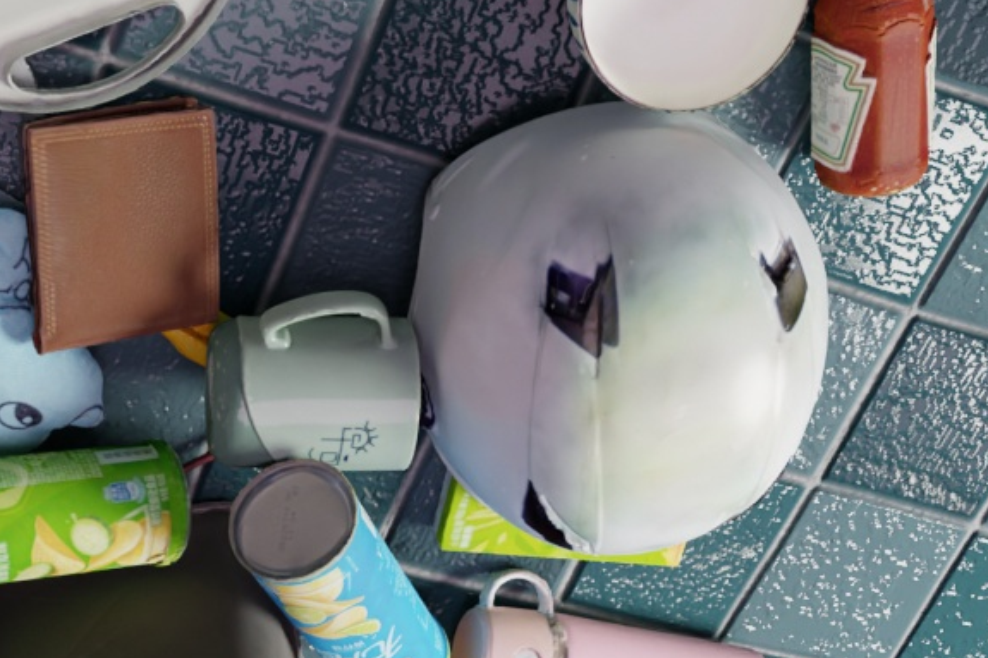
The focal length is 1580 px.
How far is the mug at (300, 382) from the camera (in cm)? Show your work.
Endpoints: (206, 382), (421, 382)
Physical size: about 11.3 cm
Size in the image = 421 - 206 = 215 px
Depth = focal length * physical size / size in the image = 1580 * 11.3 / 215 = 83.0 cm
